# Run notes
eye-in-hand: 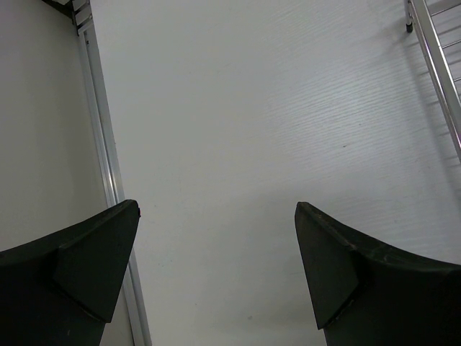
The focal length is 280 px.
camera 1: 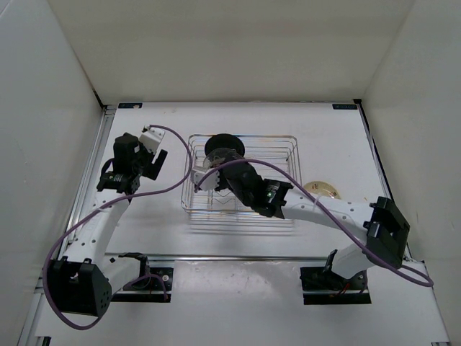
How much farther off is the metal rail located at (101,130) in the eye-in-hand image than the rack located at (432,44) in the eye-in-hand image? around 295 mm
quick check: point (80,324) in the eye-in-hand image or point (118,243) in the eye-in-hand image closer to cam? point (80,324) in the eye-in-hand image
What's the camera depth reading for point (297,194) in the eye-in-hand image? around 310 mm
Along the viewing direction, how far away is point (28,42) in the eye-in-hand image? around 447 mm
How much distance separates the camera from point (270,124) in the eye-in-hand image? around 326 mm
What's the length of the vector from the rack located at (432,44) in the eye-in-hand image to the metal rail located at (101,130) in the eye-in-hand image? around 449 mm
